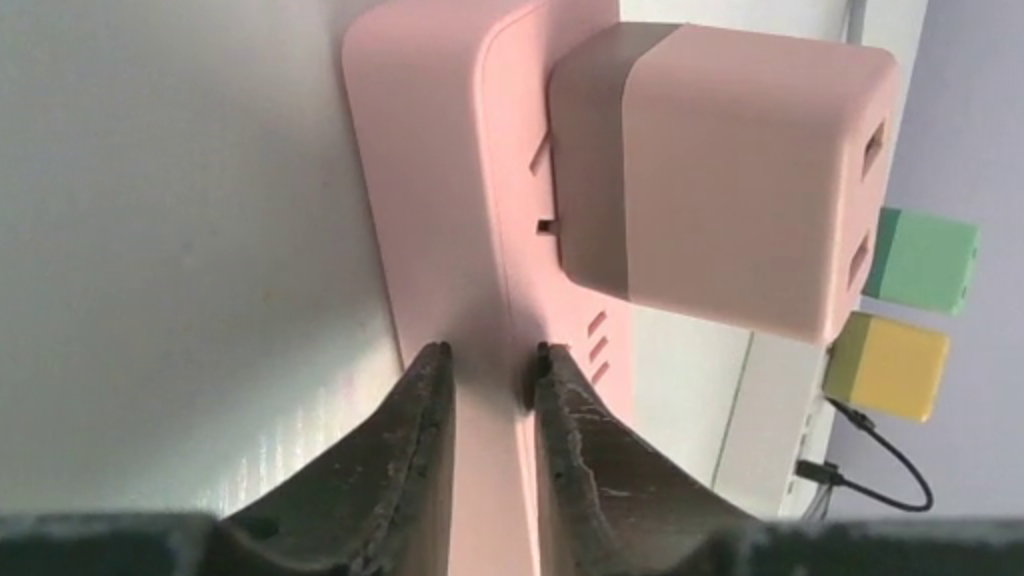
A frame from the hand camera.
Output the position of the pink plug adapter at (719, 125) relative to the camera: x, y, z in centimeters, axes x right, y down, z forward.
(2.9, -1.8, 11.7)
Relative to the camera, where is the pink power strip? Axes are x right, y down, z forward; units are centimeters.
(-0.7, -2.8, 11.6)
